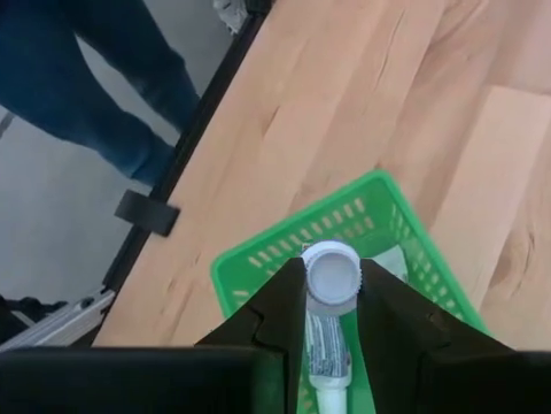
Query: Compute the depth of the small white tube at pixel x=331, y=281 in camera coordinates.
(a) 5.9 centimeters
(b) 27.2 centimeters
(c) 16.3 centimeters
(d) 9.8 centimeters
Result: d
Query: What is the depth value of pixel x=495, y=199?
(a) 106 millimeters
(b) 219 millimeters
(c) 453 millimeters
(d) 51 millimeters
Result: b
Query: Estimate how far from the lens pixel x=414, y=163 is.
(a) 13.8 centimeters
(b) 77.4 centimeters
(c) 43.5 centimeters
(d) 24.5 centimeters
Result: d
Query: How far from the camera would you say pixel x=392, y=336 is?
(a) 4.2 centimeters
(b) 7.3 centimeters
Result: b
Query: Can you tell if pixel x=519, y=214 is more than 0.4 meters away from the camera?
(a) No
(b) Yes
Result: a
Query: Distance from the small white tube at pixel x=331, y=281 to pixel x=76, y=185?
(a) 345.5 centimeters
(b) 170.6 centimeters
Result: b
